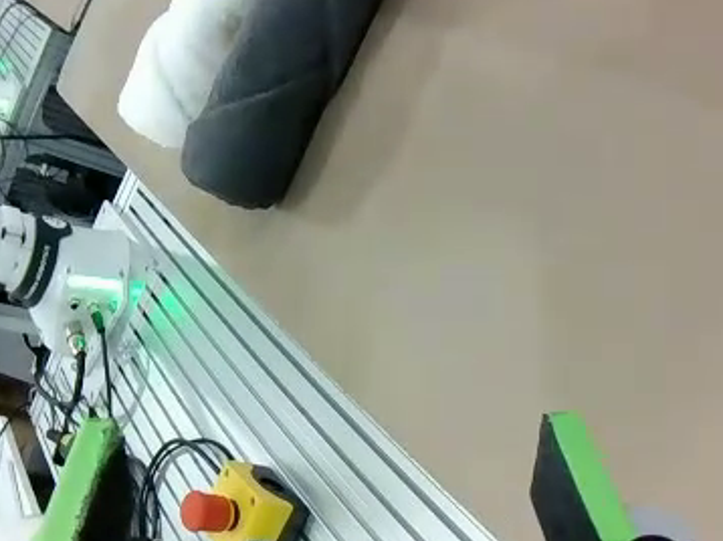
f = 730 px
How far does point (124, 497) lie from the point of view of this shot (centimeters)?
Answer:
It's roughly 12.7 cm from the lens.
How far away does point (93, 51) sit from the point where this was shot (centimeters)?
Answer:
93.6 cm or so.
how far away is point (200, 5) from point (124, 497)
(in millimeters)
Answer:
Best guess: 533 mm.
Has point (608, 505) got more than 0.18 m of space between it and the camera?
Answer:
No
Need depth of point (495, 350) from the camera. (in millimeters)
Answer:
That's 374 mm.
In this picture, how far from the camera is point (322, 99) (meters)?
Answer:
It's roughly 0.512 m from the lens.
